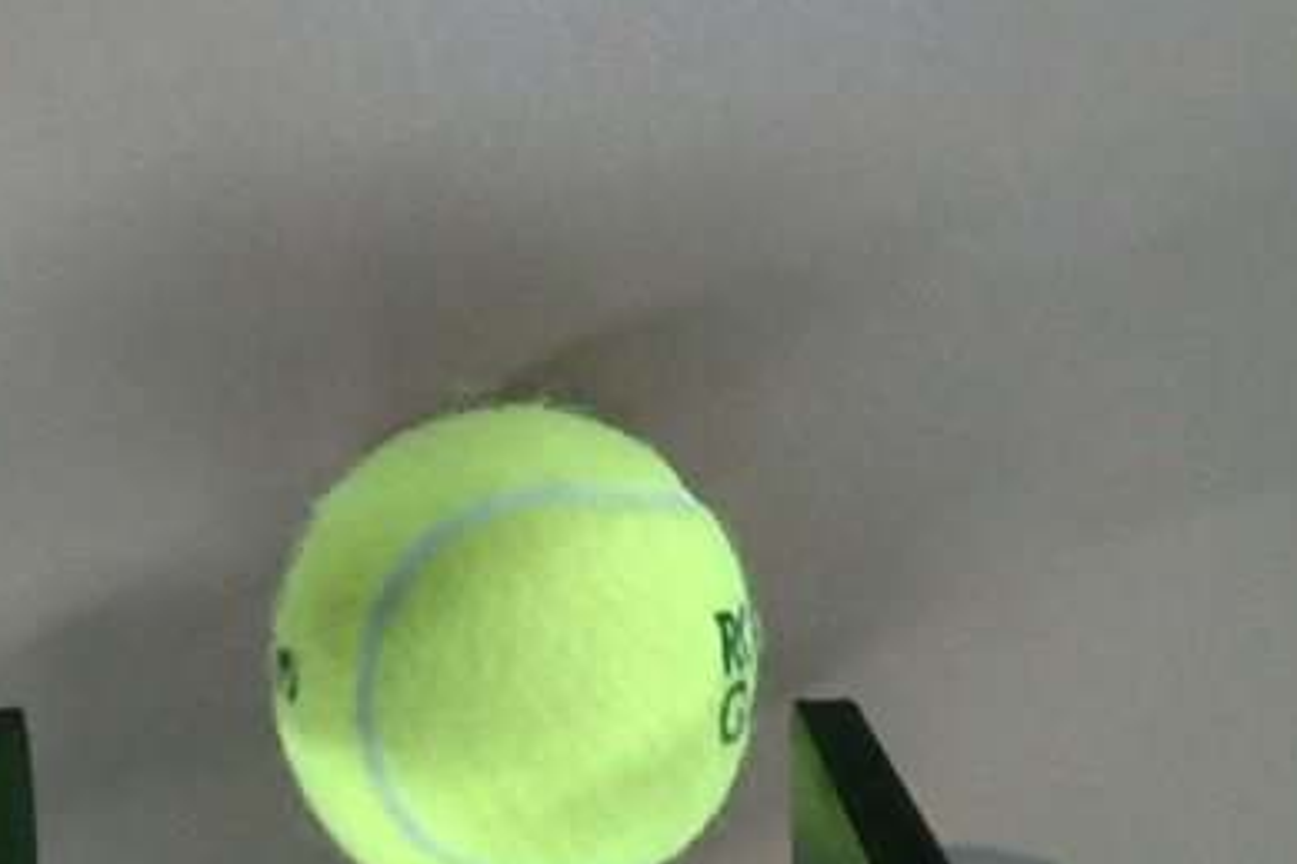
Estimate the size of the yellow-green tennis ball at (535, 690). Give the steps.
Actual size ≈ 6.5 cm
Edge pixels: (348, 478), (679, 853)
Size in the image = √((679 − 348)² + (853 − 478)²) = 500 px
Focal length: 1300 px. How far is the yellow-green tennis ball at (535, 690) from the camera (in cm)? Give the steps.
Distance from the camera = focal length × actual size / size in the image = 1300 × 6.5 / 500 = 16.9 cm
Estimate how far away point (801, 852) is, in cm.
14.7
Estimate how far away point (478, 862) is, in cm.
15.7
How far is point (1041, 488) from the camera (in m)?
0.21
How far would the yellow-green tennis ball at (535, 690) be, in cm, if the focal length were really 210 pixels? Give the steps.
Distance from the camera = focal length × actual size / size in the image = 210 × 6.5 / 500 = 2.7 cm
